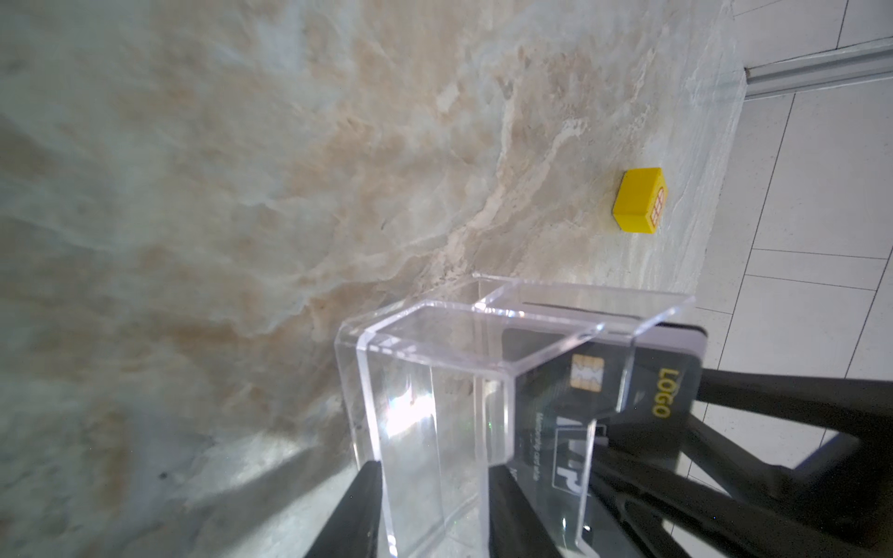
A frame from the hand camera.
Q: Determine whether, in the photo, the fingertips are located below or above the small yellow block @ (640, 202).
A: below
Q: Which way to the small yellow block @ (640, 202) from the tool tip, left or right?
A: right
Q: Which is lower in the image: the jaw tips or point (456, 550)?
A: point (456, 550)
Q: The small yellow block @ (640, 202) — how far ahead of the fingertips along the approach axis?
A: 144 mm
